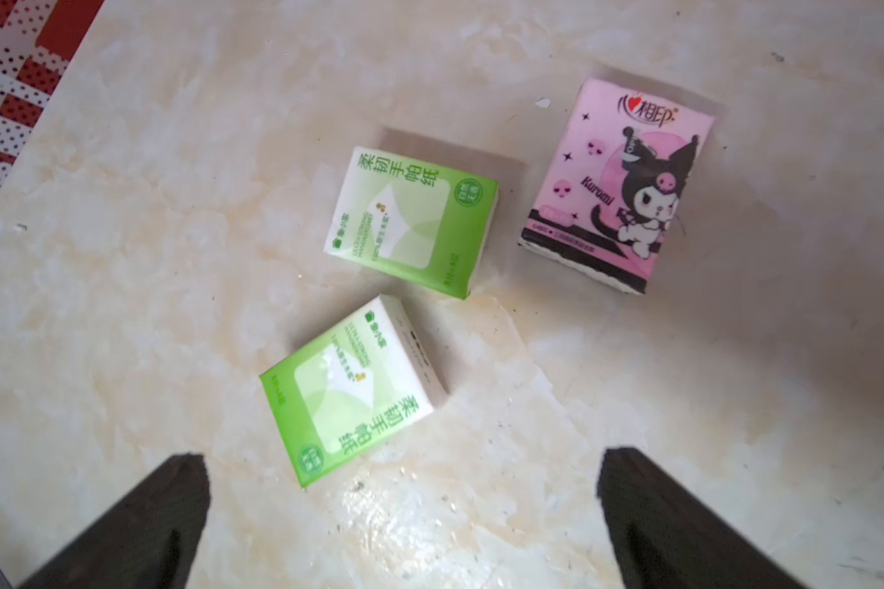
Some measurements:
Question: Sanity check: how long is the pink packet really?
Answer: 73 mm

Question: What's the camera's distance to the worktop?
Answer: 167 mm

